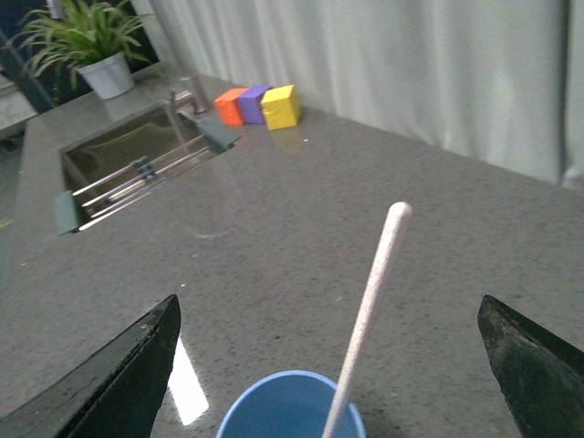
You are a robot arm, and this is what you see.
- The spot at pixel (156,123) farther than the spot at pixel (417,254) by, in centimetres?
- Depth difference is 73.1 centimetres.
- So how far away from us is the spot at pixel (532,203) in this picture, in centimetres?
- About 39.6 centimetres.
- Tell me if the spot at pixel (553,267) is beyond 18 centimetres from the camera. Write 1 for yes and 0 for no.
- 1
- For this image, is the spot at pixel (106,57) less than 300 centimetres away from the camera? Write 1 for yes and 0 for no.
- 1
- What's the depth of the spot at pixel (443,22) in this frame, in centimetres?
- Somewhere near 42.5 centimetres.
